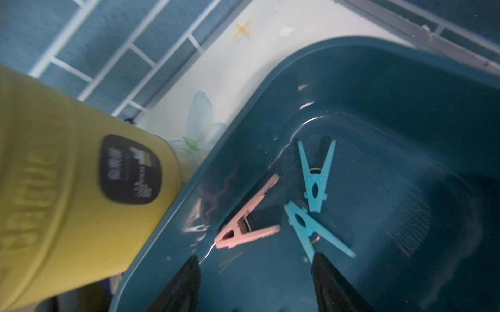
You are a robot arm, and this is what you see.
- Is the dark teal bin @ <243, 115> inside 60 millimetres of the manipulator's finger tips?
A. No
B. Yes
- A
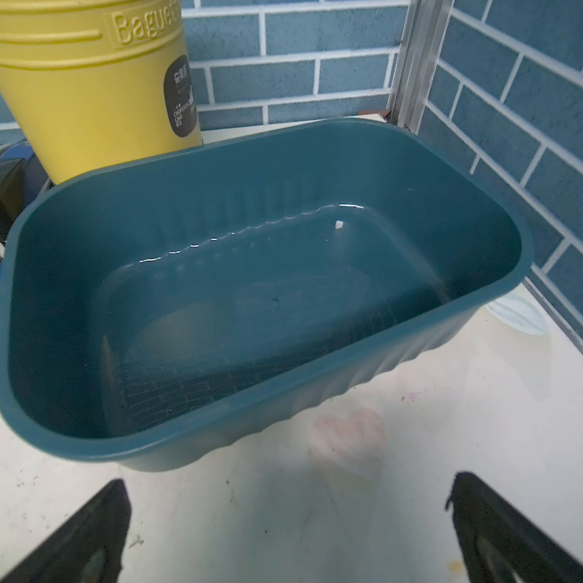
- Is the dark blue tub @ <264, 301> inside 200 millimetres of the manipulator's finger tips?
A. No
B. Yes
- B
